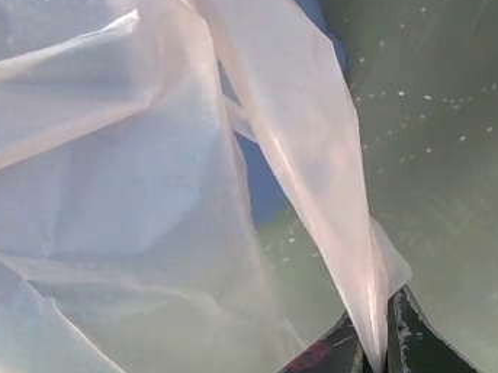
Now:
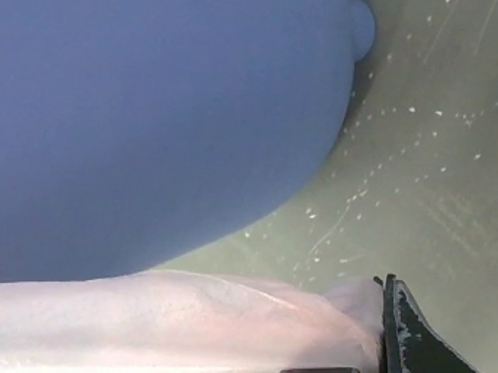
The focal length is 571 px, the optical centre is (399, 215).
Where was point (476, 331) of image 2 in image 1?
[453, 306]
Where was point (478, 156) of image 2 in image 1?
[463, 138]
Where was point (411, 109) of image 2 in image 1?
[400, 93]
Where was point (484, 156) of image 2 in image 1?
[469, 138]
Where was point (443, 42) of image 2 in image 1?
[435, 32]
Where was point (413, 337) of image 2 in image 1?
on the gripper
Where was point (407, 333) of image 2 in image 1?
on the gripper
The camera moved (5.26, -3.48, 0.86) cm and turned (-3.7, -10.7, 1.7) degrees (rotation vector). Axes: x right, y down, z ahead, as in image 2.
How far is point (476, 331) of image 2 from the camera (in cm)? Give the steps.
In image 1: (453, 306)
Lens distortion: small
With the camera's turn undone = (453, 306) rotated by (3.7, 10.7, -1.7) degrees = (565, 268)
Disparity in x = 565 - 476 = 89 px
Pixels from centre = 565 - 399 = 166 px
Depth = (focal length · move right - pixels from centre · move ahead) / disparity = (571 · 5.26 - 166 · 0.86) / 89 = (3003.46 - 142.76) / 89 = 2860.7 / 89 = 32.1 cm
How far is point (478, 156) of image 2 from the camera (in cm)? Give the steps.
In image 1: (463, 138)
Lens distortion: small
With the camera's turn undone = (463, 138) rotated by (3.7, 10.7, -1.7) degrees = (573, 93)
Disparity in x = 573 - 478 = 95 px
Pixels from centre = 573 - 399 = 174 px
Depth = (focal length · move right - pixels from centre · move ahead) / disparity = (571 · 5.26 - 174 · 0.86) / 95 = (3003.46 - 149.64) / 95 = 2853.82 / 95 = 30.0 cm
